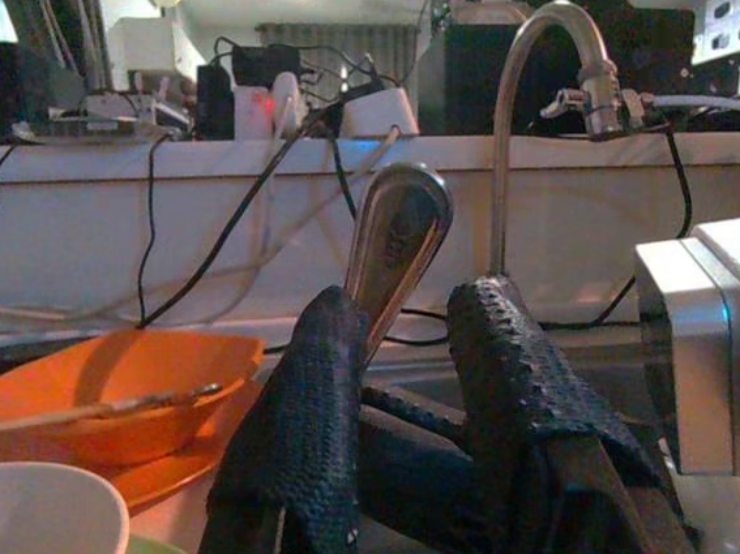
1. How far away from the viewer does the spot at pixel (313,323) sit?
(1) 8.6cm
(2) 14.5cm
(1)
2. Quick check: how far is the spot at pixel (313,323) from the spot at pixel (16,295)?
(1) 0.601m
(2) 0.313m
(1)
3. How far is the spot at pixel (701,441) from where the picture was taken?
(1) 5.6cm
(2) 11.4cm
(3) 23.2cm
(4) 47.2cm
(2)
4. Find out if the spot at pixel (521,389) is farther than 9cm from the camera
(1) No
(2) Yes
(1)
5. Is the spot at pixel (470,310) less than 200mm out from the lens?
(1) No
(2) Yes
(2)
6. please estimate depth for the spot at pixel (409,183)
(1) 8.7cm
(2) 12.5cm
(2)
